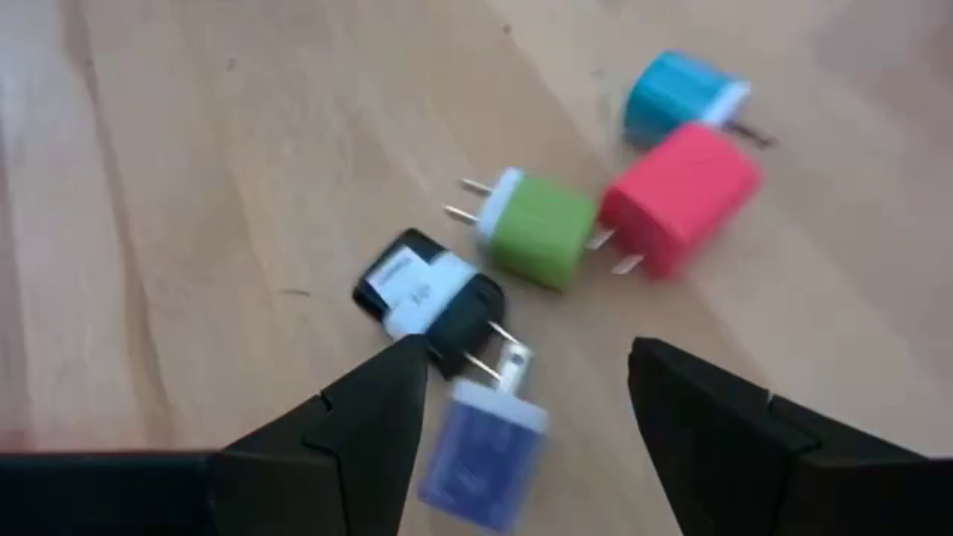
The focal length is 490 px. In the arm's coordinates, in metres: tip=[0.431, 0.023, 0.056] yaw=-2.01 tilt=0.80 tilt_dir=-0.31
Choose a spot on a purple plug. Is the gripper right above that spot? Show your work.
Purple plug: pixel (477, 445)
Going straight down, the gripper lands at: (532, 392)
Gap right in the picture: about -0.014 m
Gap up in the picture: about -0.018 m
Picture right, in the arm's axes = (cos(yaw), sin(yaw)) = (cos(-2.01), sin(-2.01)) = (-0.425, -0.905)
Picture up, in the arm's axes = (-sin(yaw), cos(yaw)) = (0.905, -0.425)
Move = gap right * picture right + gap up * picture up = -0.014 * (-0.425, -0.905) + (-0.018) * (0.905, -0.425) = (-0.010, 0.020) m
Target = tip + move = (0.431, 0.023) + (-0.010, 0.020) = (0.421, 0.043) m
Length of the move = sqrt((-0.010)^2 + 0.020^2) = 0.022 m
Lined up (within 0.02 m)? 0.022 >= 0.02, so no
